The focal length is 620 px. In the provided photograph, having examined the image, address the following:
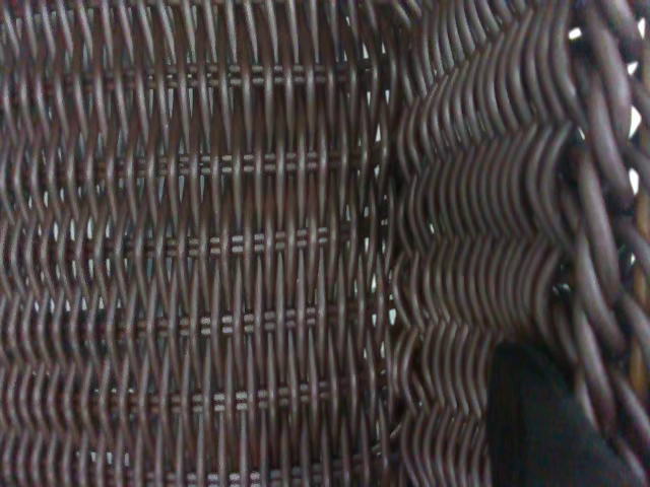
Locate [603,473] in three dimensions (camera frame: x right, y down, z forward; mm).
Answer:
(35, 29, 81)

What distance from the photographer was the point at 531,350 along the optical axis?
0.116 meters

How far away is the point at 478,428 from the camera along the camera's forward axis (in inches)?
6.10

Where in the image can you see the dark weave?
(235,245)

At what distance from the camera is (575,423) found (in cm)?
9.5

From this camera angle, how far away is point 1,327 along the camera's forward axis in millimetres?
211

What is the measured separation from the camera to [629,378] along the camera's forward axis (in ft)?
0.331

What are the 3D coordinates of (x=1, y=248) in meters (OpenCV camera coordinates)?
(-0.111, -0.001, 0.211)

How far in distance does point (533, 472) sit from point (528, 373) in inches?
1.14

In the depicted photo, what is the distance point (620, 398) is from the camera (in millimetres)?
101

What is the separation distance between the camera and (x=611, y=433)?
10.1 centimetres

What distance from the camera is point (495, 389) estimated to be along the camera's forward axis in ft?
0.370
